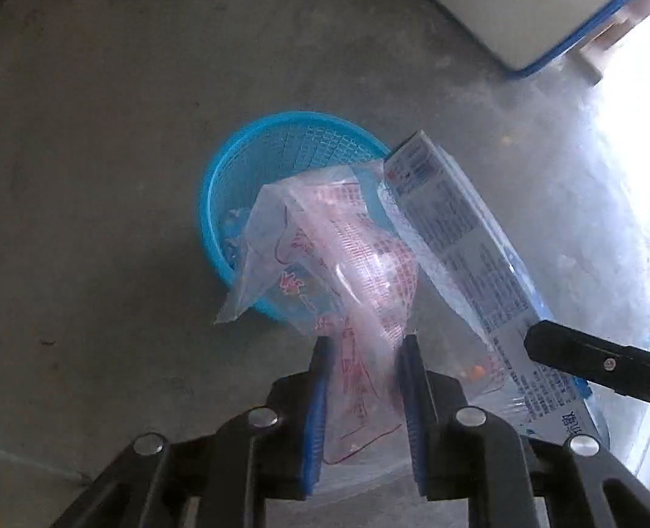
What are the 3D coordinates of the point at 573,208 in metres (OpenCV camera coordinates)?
(0.704, -0.157, 0.892)

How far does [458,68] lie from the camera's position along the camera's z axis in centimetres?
88.6

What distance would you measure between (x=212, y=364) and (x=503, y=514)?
0.525 metres

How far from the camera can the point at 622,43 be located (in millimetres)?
1384

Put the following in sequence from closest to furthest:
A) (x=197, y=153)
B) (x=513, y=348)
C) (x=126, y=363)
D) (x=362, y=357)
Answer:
1. (x=362, y=357)
2. (x=513, y=348)
3. (x=126, y=363)
4. (x=197, y=153)

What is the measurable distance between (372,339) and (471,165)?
2.561ft

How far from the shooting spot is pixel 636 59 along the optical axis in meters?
1.409

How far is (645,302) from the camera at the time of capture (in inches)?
36.96

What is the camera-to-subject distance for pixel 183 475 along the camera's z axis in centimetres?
6.7

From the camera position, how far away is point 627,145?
1.171m

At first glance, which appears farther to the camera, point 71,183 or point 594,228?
point 594,228

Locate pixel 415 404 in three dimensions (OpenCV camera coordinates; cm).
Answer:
(2.2, 3.5, 8.7)

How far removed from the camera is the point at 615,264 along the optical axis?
0.909 meters

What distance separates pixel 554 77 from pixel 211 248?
1.370 m

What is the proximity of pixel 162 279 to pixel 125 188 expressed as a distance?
172mm

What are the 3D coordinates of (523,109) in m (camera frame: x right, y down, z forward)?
(0.584, -0.466, 0.937)

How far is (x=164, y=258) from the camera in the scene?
546mm

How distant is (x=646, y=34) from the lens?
125.1 cm

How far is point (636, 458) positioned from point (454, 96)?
1.272 meters

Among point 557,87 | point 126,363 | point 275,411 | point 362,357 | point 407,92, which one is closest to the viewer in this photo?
point 275,411

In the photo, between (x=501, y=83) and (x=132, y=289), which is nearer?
(x=132, y=289)

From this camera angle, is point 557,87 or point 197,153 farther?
point 557,87

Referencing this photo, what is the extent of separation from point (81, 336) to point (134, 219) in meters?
0.204
